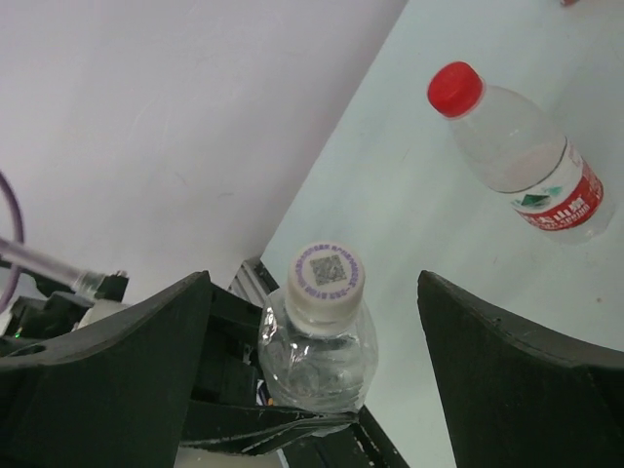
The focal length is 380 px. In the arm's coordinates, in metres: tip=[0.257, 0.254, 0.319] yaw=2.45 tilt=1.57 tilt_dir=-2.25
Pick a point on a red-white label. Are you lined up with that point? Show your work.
Red-white label: at (567, 201)
Going straight down, the gripper lands at: (313, 279)
Error right in the picture ≈ 0.066 m
Error up in the picture ≈ 0.127 m
Picture right, in the arm's axes = (cos(yaw), sin(yaw)) = (cos(2.45), sin(2.45)) = (-0.770, 0.638)
Picture up, in the arm's axes = (-sin(yaw), cos(yaw)) = (-0.638, -0.770)
Move = error right × picture right + error up × picture up = 0.066 × (-0.770, 0.638) + 0.127 × (-0.638, -0.770) = (-0.132, -0.056) m
New position = tip + move = (0.257, 0.254) + (-0.132, -0.056) = (0.125, 0.198) m
Length of the move = √((-0.132)² + (-0.056)²) = 0.143 m
Lined up (within 0.02 m)? 0.143 ≥ 0.02, so no
